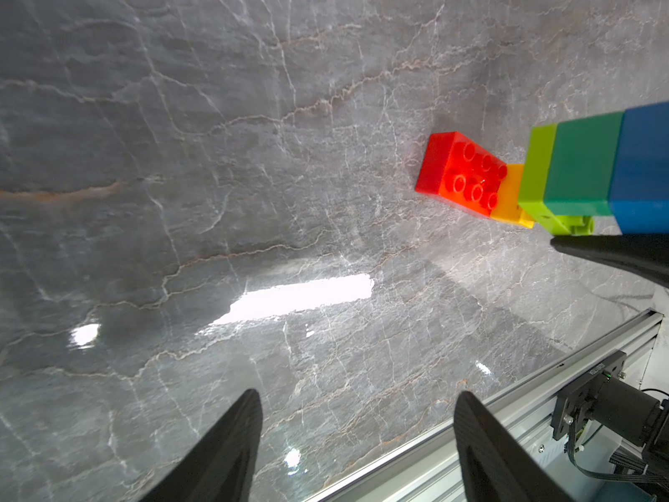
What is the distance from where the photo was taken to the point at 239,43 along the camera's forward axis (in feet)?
0.343

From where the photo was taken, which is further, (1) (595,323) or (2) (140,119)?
(1) (595,323)

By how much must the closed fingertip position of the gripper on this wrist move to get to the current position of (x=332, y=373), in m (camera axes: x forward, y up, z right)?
(0.068, -0.017, -0.008)

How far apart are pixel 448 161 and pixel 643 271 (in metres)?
0.096

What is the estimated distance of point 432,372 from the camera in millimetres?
208

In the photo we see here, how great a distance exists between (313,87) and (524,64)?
153mm

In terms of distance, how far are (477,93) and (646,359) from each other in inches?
27.31

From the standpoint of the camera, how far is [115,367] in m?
0.113

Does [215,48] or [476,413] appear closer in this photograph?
[476,413]

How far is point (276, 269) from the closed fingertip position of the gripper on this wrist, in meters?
0.065

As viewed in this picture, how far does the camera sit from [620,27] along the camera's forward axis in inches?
8.46

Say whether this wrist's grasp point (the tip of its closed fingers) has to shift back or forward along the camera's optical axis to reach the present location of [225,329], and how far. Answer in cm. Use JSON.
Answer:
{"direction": "forward", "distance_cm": 3.3}

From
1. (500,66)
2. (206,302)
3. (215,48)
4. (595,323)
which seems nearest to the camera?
(215,48)

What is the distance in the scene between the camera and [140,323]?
113 mm

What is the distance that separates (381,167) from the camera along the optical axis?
0.144 metres

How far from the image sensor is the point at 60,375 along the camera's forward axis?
0.349 feet

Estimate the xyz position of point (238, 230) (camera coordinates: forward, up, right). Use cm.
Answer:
(12.1, 0.8, -3.9)

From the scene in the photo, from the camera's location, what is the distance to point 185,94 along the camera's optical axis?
10.1cm

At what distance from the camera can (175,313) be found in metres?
0.118

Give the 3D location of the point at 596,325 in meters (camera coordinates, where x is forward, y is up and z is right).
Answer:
(0.359, -0.096, 0.360)

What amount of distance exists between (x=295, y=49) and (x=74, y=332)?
0.417ft

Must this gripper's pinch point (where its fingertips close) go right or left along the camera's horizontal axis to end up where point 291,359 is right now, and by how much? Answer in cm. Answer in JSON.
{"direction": "left", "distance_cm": 2.9}

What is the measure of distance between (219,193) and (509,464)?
121 mm

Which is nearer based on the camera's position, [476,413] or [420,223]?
[476,413]

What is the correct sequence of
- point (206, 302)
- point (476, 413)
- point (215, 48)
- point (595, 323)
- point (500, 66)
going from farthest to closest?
1. point (595, 323)
2. point (500, 66)
3. point (206, 302)
4. point (215, 48)
5. point (476, 413)

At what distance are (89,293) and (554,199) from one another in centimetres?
17.8

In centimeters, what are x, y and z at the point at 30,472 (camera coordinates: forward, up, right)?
(11.0, -7.5, -10.9)
